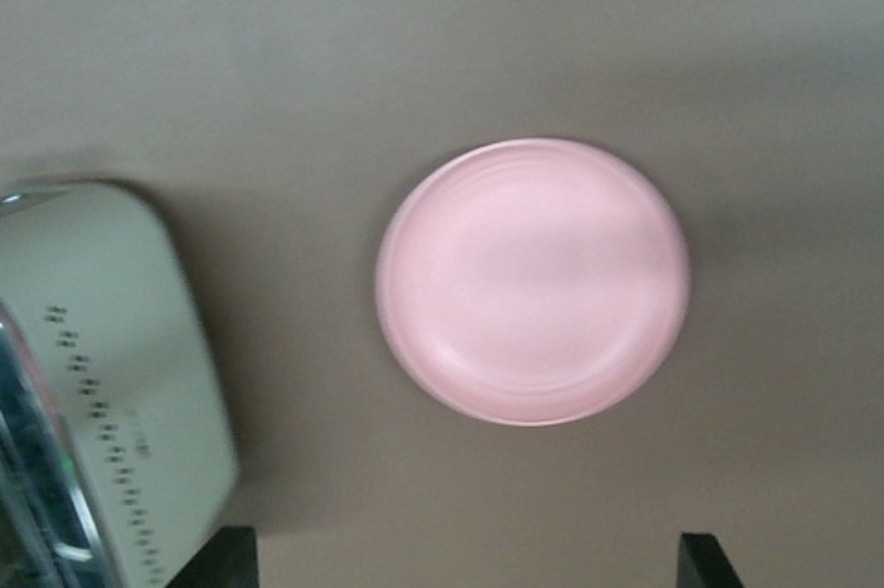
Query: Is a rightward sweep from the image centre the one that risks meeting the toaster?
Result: No
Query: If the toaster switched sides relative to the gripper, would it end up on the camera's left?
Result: No
